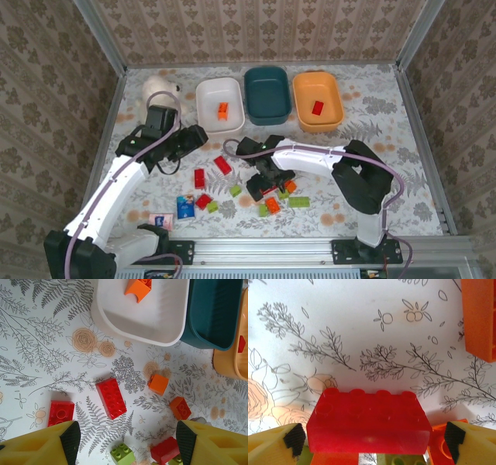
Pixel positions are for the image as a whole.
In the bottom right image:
| sensor-to-spot at pixel column 380, row 450 distance | 80 mm |
| closer: the loose red brick at pixel column 368, row 414 or the orange neighbour at pixel column 437, row 445 | the loose red brick |
| sensor-to-spot at pixel column 261, row 411 distance | 106 mm |
| distance from camera to the spot at pixel column 361, row 426 | 74 mm |
| the spot at pixel column 466, row 349 z-depth | 87 mm |
| the spot at pixel column 291, row 296 depth | 75 mm |
| lens-to-spot at pixel column 408, row 340 distance | 87 mm |
